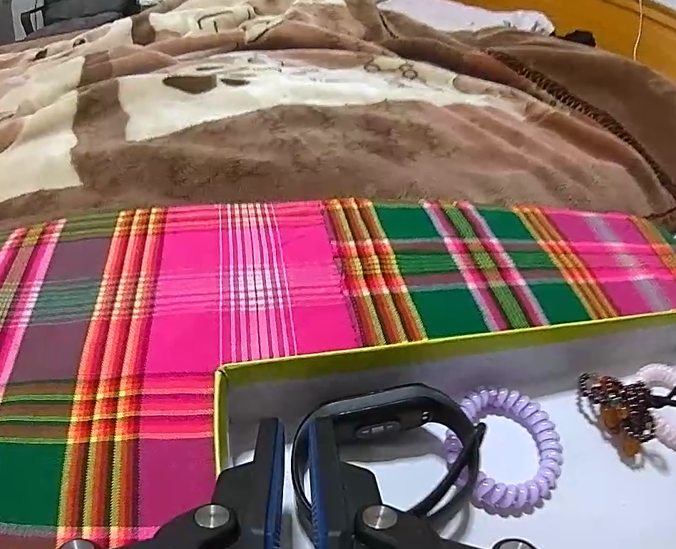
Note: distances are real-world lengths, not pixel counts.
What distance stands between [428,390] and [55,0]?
242.4cm

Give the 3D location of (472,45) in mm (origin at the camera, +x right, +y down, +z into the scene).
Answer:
(327, -551, 911)

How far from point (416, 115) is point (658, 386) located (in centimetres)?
48.0

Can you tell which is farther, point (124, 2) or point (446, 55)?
point (124, 2)

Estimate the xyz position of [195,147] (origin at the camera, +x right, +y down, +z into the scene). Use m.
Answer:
(-0.150, -0.140, 0.441)

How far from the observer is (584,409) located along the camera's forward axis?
0.175m

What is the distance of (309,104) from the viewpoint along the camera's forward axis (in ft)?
1.794

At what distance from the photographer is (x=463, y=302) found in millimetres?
221

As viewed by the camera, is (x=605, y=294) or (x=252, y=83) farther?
(x=252, y=83)

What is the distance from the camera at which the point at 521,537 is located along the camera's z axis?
129 mm

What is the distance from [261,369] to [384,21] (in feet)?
4.074

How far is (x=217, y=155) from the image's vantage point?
0.426m

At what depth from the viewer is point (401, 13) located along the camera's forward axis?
1.200m

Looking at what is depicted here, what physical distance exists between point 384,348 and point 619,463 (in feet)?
0.413

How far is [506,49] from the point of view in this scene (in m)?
0.807

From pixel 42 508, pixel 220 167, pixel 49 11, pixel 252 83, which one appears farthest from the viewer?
pixel 49 11

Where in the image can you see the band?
[377,425]

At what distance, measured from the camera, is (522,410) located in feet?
0.541
